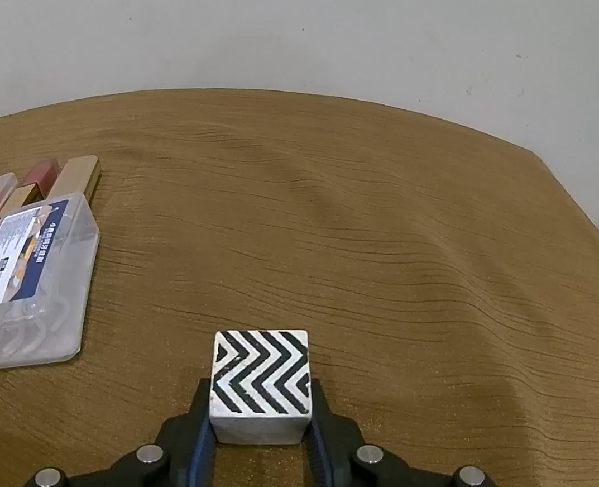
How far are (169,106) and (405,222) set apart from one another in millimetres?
295

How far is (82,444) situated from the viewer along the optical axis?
97 mm

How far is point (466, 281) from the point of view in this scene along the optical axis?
7.12 inches

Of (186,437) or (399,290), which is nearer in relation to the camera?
(186,437)

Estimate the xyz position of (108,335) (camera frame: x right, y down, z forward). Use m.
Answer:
(-0.088, 0.041, 0.137)

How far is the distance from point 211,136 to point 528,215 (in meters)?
0.286

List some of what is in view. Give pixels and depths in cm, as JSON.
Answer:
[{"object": "cloth-covered table", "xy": [375, 247], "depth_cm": 19.4}]

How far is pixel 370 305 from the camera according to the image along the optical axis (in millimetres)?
163

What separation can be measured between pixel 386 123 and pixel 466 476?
34.1 centimetres

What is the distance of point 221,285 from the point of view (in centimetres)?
16.5

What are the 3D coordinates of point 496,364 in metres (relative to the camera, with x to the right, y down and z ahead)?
(0.098, 0.054, 0.139)

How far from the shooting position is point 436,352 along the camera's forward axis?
14.4 cm

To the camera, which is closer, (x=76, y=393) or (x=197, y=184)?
(x=76, y=393)

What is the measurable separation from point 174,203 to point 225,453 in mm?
160

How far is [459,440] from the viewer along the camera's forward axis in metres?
0.112

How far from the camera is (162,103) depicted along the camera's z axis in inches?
14.27

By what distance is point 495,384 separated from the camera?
0.429ft

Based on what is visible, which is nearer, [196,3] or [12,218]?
[12,218]
